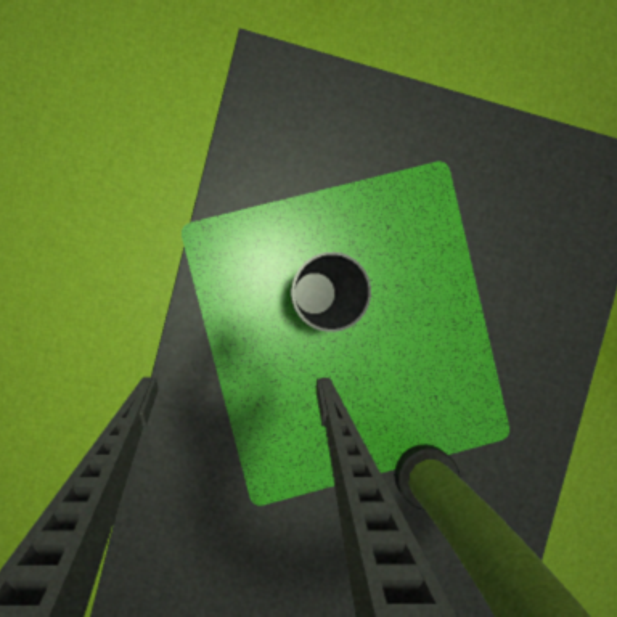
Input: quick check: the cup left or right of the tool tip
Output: right
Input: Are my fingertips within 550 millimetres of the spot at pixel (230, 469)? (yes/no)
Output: yes
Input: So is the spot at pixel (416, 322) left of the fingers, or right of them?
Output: right
